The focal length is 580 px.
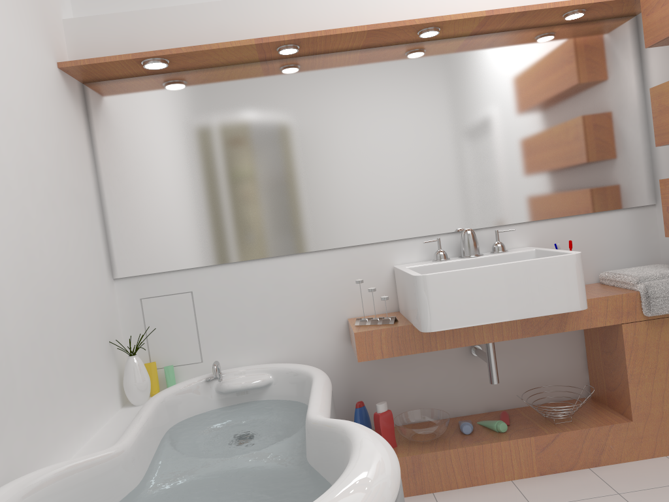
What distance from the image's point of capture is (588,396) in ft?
9.13

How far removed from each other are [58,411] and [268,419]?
75cm

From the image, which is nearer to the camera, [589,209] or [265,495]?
[265,495]

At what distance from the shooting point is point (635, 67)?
271 cm

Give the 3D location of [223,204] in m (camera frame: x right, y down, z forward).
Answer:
(-0.51, -0.21, 2.65)

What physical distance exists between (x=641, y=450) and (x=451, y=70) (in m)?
1.84

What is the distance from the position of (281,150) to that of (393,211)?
59cm

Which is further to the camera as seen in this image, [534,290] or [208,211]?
[208,211]

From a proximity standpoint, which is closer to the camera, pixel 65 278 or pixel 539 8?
pixel 65 278

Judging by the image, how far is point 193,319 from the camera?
2672 mm

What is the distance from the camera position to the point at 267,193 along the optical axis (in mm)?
2654

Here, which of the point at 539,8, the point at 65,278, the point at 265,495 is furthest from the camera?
the point at 539,8

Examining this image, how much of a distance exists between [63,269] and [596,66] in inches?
97.3

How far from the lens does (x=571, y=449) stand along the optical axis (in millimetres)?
2418

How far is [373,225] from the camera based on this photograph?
2.68 meters

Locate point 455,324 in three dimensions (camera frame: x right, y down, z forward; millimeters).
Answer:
(453, 276, 2176)

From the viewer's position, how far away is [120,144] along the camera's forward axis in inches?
103

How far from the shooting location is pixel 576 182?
2.72 meters

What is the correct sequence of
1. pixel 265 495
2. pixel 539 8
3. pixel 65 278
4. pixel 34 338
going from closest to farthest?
pixel 265 495 → pixel 34 338 → pixel 65 278 → pixel 539 8

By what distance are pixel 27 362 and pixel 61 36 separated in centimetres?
141

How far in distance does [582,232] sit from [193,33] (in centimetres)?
199

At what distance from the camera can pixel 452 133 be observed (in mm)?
2685

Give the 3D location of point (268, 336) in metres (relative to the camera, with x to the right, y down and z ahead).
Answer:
(-0.31, 0.40, 2.69)
